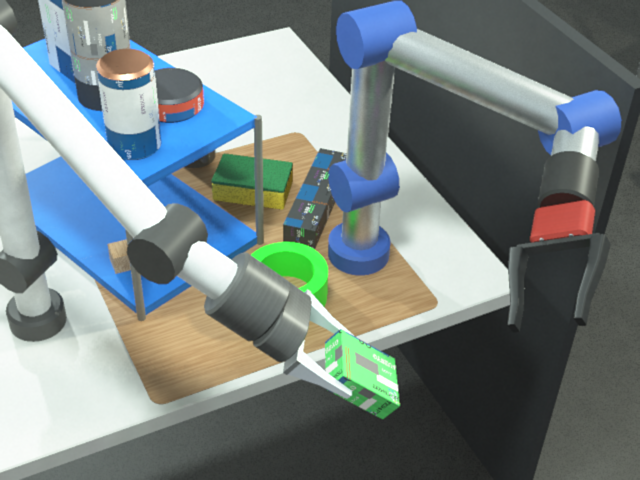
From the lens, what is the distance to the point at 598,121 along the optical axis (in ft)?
3.84

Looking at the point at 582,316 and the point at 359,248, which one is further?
the point at 359,248

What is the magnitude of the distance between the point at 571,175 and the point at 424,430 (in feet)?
3.10

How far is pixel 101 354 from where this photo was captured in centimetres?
127.2

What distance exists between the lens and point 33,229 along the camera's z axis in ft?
3.92

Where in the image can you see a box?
(312, 202)

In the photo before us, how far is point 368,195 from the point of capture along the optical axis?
1303 millimetres

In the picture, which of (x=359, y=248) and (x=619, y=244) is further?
(x=619, y=244)

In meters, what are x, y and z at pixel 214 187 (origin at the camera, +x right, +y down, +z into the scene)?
(-0.158, -0.079, 1.488)

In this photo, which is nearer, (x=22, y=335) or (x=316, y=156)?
(x=22, y=335)

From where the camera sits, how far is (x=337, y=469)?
186.9 cm

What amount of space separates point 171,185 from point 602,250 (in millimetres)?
704

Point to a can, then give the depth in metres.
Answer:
[129, 103], 1.157 metres

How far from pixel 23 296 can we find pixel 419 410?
966 mm

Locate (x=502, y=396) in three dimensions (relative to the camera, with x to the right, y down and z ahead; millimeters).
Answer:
(319, 274, 1737)

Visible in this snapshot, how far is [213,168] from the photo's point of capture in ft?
5.14

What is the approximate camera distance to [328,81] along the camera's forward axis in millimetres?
1764

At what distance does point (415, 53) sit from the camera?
1157 mm

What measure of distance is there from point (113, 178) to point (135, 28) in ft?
7.22
